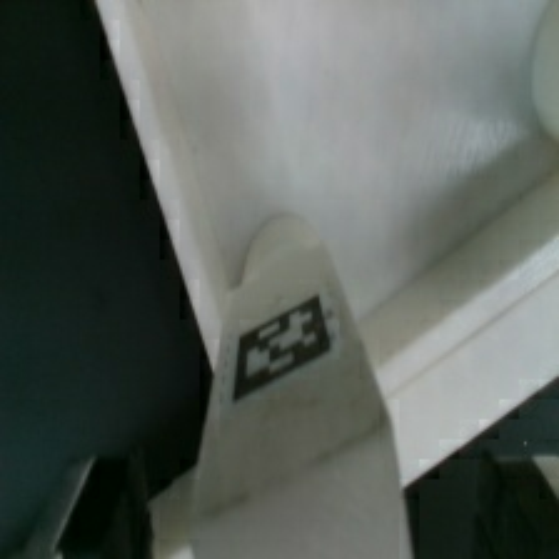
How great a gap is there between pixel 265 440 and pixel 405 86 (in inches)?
4.01

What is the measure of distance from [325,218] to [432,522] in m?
0.093

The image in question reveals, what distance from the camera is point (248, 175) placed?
0.470ft

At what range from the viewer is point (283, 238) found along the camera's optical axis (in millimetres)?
138

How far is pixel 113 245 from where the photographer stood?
14.5cm

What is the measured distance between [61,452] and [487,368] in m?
0.160

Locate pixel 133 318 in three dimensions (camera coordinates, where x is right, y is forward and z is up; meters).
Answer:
(-0.057, 0.150, -0.009)

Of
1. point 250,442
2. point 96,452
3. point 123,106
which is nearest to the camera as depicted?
point 250,442

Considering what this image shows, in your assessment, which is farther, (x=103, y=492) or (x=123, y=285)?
(x=123, y=285)

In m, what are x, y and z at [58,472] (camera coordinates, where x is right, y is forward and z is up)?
(-0.091, 0.159, -0.045)

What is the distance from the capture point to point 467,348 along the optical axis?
132mm

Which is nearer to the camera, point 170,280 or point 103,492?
point 103,492

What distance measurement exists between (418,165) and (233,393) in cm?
9.5

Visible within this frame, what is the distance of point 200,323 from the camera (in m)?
0.128

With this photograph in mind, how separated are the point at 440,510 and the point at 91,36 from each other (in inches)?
6.83

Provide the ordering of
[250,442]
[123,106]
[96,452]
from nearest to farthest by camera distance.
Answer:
[250,442] < [123,106] < [96,452]

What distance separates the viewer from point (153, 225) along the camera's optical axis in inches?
5.70

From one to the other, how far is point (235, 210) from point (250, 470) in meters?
0.087

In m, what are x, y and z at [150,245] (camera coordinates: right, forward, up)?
(-0.049, 0.146, 0.006)

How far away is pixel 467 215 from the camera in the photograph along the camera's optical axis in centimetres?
15.1

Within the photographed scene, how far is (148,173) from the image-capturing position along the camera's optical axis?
142 mm

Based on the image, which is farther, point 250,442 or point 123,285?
point 123,285

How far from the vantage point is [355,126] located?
0.467 ft
